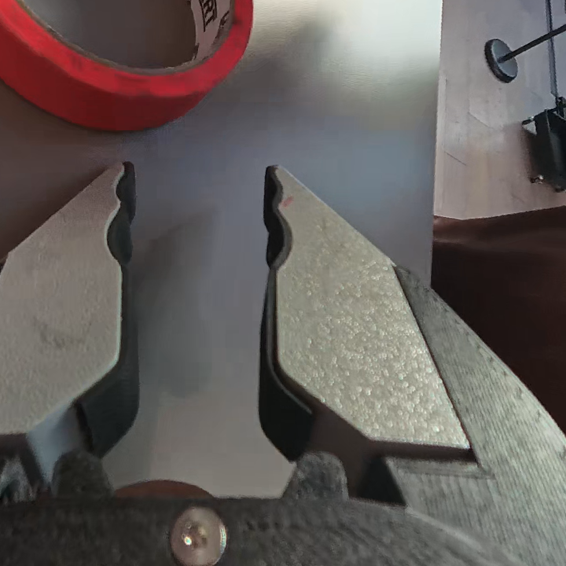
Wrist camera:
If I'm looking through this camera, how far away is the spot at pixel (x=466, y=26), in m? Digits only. 2.426
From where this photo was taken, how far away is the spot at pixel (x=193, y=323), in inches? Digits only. 6.1
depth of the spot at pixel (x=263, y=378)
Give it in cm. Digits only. 8.0
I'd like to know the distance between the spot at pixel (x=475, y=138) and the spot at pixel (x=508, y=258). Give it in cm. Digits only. 223.1
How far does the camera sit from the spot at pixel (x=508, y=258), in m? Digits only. 0.300
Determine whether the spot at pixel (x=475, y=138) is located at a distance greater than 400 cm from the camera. no
